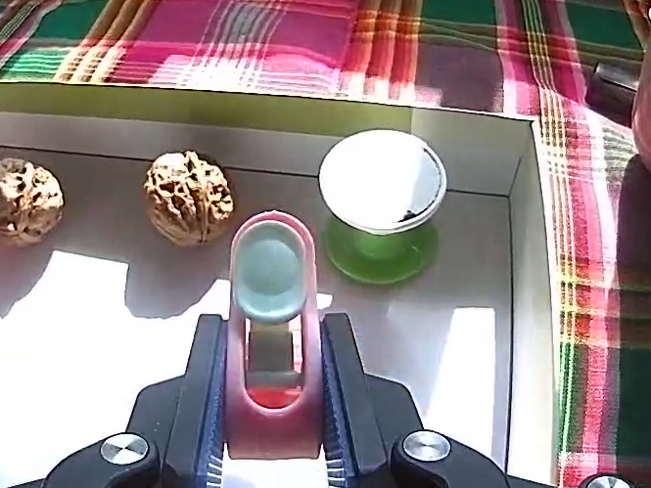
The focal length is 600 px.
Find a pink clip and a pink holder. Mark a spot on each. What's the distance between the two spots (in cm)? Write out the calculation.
Pink clip: at (272, 321), depth ≈ 11.1 cm
Pink holder: at (272, 422), depth ≈ 10.1 cm
Offset across the image ≈ 1.7 cm
Depth offset = 11.1 - 10.1 = 1.0 cm
Total distance = √(offset across the image² + depth offset²) = √(1.7² + 1.0²) = 2.0 cm
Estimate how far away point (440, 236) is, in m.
0.182
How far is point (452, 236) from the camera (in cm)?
18.1
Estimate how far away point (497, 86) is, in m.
0.229
